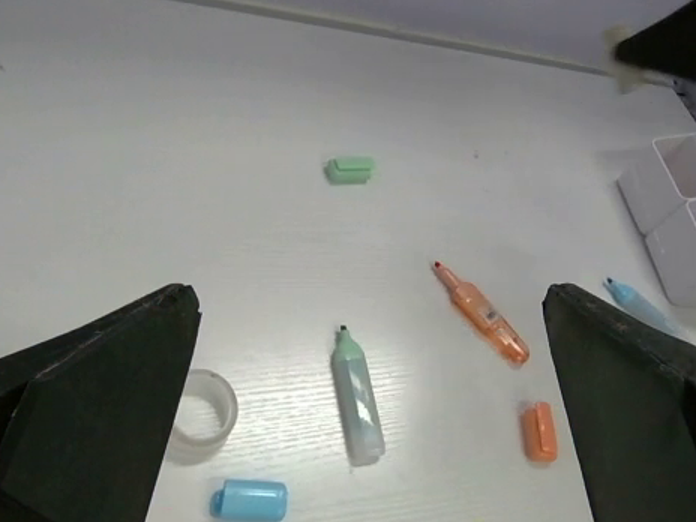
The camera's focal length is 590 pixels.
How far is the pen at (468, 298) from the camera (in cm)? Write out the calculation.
Real span ≈ 11.5 cm
Edge pixels: (436, 263), (525, 361)
Span in the image = √((525 - 436)² + (361 - 263)²) = 132 px
Distance = focal length × real span / span in the image = 590 × 11.5 / 132 = 51.4 cm
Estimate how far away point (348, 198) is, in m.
0.550
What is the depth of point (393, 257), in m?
0.529
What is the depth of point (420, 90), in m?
0.691
